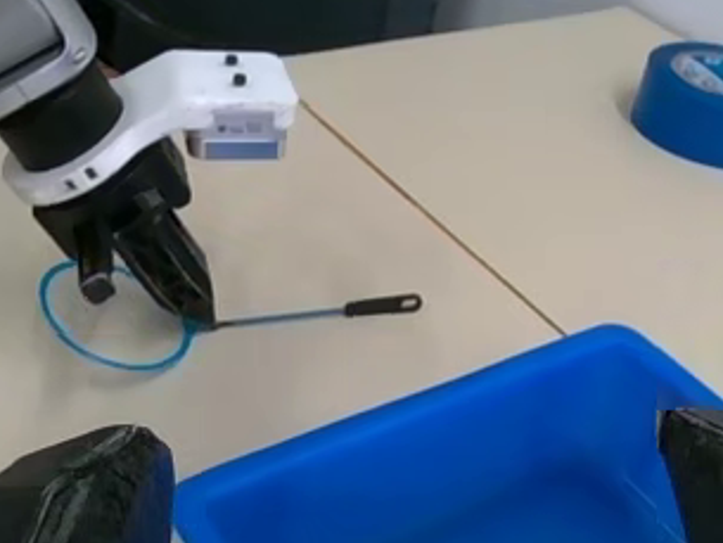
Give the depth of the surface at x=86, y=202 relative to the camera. About 379 millimetres from the camera.
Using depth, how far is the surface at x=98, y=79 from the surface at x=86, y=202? Looks like 49 millimetres.
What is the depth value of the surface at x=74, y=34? About 345 millimetres from the camera.
